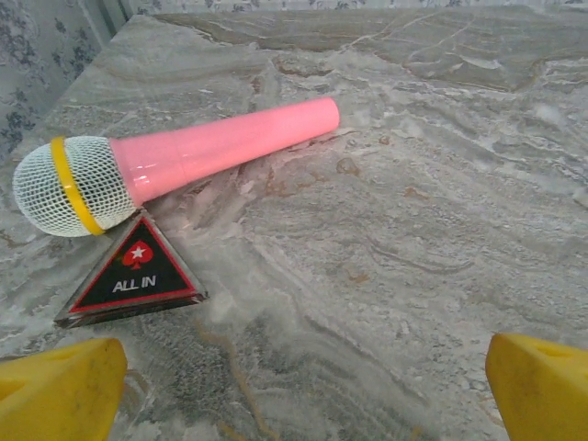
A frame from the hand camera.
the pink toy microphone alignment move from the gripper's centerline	Left 10 centimeters / up 1 centimeter
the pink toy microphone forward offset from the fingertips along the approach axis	9 centimeters
